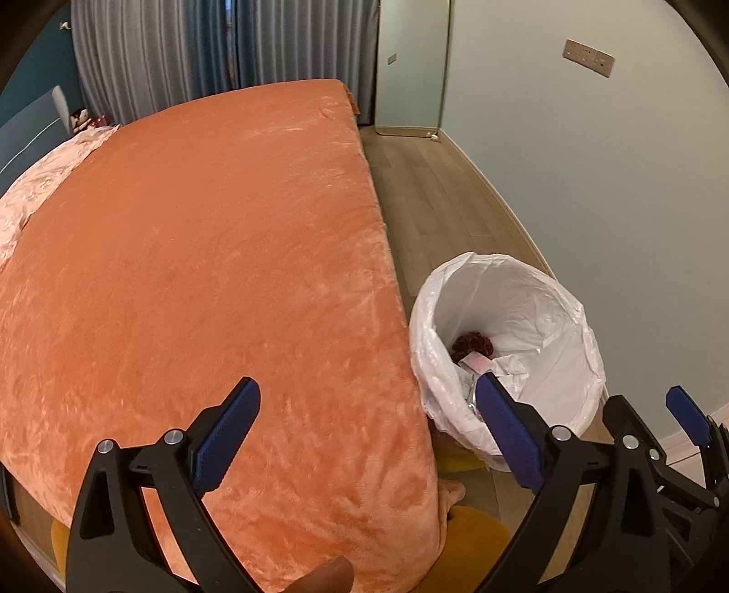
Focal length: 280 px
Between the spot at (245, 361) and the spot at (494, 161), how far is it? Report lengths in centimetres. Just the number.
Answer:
150.4
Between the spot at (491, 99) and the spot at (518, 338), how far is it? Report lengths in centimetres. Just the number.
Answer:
140.6
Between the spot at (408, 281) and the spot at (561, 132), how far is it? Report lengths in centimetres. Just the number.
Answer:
87.9
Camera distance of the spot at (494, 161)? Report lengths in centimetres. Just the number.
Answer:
126.0
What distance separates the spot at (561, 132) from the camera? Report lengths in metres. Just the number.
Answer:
0.756
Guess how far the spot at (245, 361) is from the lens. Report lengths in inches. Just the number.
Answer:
10.7
